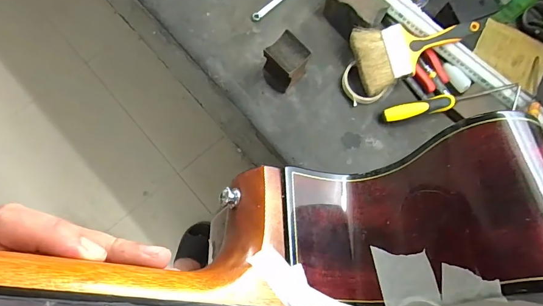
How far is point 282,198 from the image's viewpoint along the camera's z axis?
0.240 metres

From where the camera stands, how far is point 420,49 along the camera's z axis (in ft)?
2.302

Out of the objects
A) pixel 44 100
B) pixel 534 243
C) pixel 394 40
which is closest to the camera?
pixel 534 243

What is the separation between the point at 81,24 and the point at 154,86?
394 mm

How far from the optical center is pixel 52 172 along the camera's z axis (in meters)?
1.520

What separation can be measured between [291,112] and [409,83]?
0.742 ft

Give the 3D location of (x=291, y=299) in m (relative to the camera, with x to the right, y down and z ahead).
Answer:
(0.011, 0.084, 0.210)

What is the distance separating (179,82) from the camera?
60.52 inches

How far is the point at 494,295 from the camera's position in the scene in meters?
0.174

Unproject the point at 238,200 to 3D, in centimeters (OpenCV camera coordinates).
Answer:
(-2.2, 3.1, 24.3)

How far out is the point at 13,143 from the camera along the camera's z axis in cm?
150.4

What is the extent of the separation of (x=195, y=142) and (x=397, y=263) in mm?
1348

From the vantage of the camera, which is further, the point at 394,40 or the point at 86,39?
the point at 86,39

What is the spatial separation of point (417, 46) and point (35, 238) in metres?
0.694

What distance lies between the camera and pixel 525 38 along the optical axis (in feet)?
2.566

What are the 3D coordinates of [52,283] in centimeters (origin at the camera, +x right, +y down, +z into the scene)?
(-9.2, 5.5, 14.9)

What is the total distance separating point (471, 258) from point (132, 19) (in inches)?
63.67

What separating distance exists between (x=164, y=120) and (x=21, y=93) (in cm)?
60.5

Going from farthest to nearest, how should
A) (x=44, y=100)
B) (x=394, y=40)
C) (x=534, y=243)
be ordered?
(x=44, y=100)
(x=394, y=40)
(x=534, y=243)

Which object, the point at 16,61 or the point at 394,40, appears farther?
the point at 16,61

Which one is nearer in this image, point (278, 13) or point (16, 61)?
point (278, 13)

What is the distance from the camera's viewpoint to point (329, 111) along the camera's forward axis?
721mm

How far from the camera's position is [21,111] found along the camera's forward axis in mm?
1519
